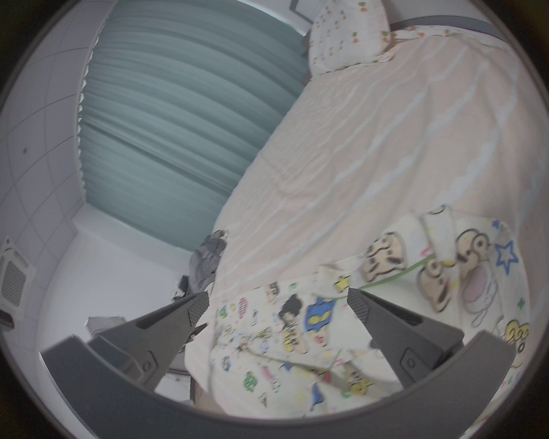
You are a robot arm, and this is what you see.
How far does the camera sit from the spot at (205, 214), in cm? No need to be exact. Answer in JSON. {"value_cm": 192}
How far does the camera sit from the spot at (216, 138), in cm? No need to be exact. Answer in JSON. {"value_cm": 129}
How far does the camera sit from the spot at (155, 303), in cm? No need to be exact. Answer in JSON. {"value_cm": 179}
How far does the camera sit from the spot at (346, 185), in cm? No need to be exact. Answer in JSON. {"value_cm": 22}
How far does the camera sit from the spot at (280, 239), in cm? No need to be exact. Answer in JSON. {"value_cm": 33}
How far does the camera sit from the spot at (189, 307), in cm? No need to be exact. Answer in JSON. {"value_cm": 7}
